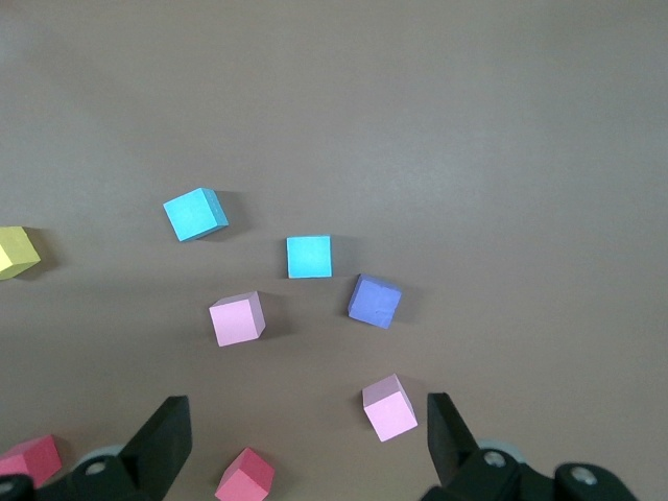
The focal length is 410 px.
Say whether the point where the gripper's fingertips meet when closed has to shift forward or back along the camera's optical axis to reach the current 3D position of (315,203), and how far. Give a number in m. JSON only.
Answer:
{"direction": "forward", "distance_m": 0.459}

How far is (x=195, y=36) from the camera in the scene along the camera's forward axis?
603mm

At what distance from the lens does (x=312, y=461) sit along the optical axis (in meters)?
0.661

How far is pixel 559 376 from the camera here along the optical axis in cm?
63.7

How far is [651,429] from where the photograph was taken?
0.642 m

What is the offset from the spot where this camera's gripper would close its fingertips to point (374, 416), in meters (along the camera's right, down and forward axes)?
(0.066, 0.181, 0.425)

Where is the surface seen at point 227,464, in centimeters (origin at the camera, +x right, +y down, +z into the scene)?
(-18.1, 35.2, 66.3)

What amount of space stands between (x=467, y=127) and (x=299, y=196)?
0.274m

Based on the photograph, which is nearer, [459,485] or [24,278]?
[459,485]

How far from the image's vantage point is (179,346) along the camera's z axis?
2.124 feet

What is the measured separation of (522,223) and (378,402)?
346 mm

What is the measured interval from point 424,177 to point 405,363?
0.293 m

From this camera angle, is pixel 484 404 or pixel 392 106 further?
pixel 484 404

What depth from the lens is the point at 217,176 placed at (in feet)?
2.044

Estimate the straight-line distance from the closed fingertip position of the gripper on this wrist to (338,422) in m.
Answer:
0.535

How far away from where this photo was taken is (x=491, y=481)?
0.095 metres

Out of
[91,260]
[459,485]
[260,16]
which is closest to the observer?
[459,485]

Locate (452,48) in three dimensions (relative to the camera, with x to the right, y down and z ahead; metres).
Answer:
(0.172, -0.302, 0.595)

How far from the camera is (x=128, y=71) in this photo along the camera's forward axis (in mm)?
610

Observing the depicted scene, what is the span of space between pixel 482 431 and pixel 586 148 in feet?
1.542

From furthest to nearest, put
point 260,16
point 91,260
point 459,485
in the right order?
1. point 91,260
2. point 260,16
3. point 459,485

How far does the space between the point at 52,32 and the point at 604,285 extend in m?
0.931

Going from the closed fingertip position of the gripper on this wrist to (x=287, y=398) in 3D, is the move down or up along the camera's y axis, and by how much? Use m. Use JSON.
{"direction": "down", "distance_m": 0.176}

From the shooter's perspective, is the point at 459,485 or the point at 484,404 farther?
the point at 484,404

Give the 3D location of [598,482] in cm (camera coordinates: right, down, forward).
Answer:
(6.0, 5.3, 9.2)

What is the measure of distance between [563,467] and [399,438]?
0.609 m

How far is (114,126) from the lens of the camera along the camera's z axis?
24.36 inches
